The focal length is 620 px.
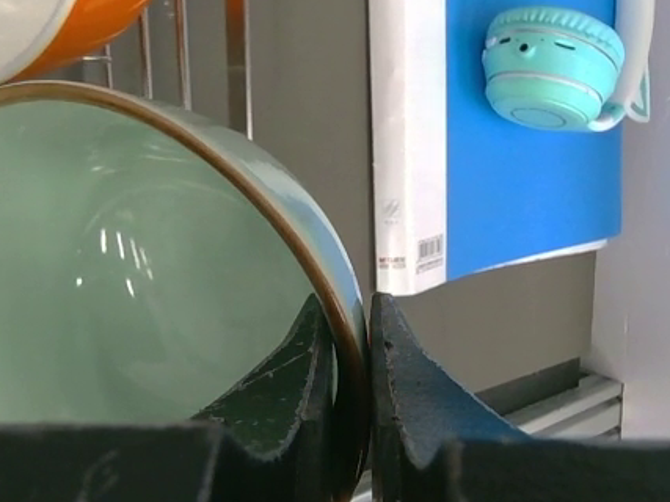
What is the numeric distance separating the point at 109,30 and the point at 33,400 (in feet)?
0.339

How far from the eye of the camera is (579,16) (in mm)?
321

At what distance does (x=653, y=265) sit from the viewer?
19.33 inches

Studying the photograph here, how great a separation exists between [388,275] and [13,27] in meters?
0.239

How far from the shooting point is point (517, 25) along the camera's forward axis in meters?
0.332

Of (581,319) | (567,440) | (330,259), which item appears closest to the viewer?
(567,440)

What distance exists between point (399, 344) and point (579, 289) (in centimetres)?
42.0

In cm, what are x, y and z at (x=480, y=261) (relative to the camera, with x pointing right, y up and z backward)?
(9.8, -0.7, -40.8)

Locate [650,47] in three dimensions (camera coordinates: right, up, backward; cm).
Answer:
(25.0, 16.1, -46.4)

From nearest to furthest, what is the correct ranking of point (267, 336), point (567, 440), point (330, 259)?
point (567, 440), point (330, 259), point (267, 336)

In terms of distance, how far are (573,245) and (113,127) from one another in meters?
0.395

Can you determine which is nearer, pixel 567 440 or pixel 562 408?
pixel 567 440

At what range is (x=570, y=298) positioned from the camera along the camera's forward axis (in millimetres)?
481

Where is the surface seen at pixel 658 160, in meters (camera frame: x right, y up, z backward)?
(0.260, 0.072, -0.474)

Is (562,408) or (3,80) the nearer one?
(3,80)

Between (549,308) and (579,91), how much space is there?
193mm

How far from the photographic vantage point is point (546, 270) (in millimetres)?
458

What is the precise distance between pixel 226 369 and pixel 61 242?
0.057m

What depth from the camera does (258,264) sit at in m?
0.159

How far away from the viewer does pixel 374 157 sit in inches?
13.79

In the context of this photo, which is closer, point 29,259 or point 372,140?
point 29,259

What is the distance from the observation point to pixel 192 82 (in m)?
0.290

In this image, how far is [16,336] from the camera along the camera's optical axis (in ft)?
0.567
